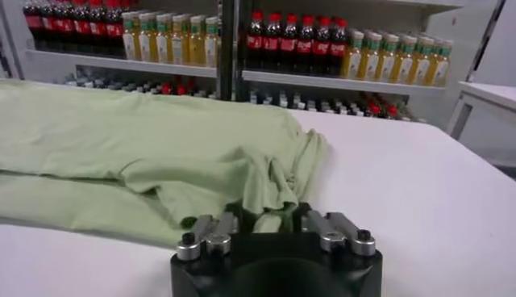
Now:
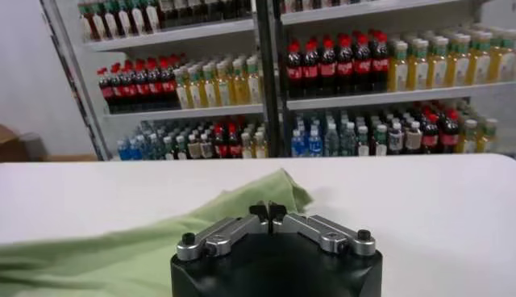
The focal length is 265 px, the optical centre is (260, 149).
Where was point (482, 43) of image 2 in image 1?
[425, 47]
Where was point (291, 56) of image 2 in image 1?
[253, 24]
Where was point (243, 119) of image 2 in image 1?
[194, 85]
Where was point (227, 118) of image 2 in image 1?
[178, 80]
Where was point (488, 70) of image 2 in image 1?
[426, 74]
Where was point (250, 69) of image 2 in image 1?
[208, 29]
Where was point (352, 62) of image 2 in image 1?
[312, 42]
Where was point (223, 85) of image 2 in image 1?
[177, 41]
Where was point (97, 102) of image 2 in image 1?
[18, 32]
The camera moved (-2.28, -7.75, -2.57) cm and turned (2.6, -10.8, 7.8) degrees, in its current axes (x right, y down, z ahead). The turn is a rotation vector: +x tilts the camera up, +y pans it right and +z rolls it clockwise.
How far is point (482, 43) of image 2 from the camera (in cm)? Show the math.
Match in image 1: (425, 47)
Lens distortion: small
Corrected for the turn = (425, 47) rotated by (-2.6, 10.8, -7.8) degrees = (482, 19)
Disparity in y = 19 - 43 = -24 px
Pixels from centre = 19 - 149 = -130 px
Depth = (focal length * move down - pixels from centre * move ahead) / disparity = (265 * (-7.75) - (-130) * (-2.57)) / (-24) = (-2053.75 - 334.1) / (-24) = -2387.85 / (-24) = 99.5 cm
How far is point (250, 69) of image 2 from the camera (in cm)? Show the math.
Match in image 1: (208, 29)
Lens distortion: small
Corrected for the turn = (208, 29) rotated by (-2.6, 10.8, -7.8) degrees = (245, 50)
Disparity in y = 50 - 69 = -19 px
Pixels from centre = 50 - 149 = -99 px
Depth = (focal length * move down - pixels from centre * move ahead) / disparity = (265 * (-7.75) - (-99) * (-2.57)) / (-19) = (-2053.75 - 254.43) / (-19) = -2308.18 / (-19) = 121.5 cm
